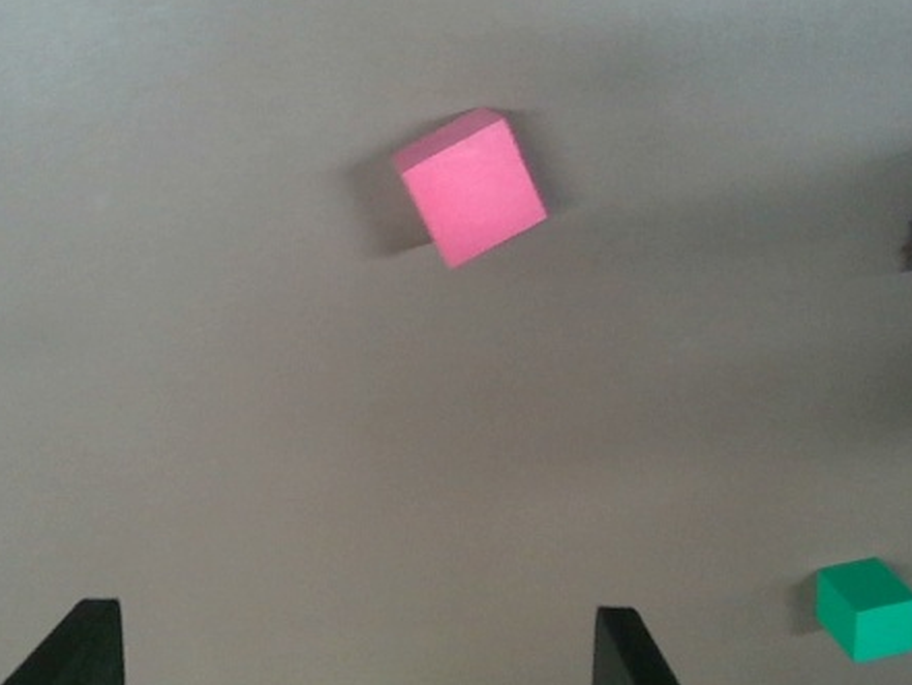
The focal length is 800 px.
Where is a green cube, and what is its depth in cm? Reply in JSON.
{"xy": [869, 609], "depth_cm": 57.9}
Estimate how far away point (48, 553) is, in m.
0.55
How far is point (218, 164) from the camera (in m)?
0.46
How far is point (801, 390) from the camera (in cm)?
55.9
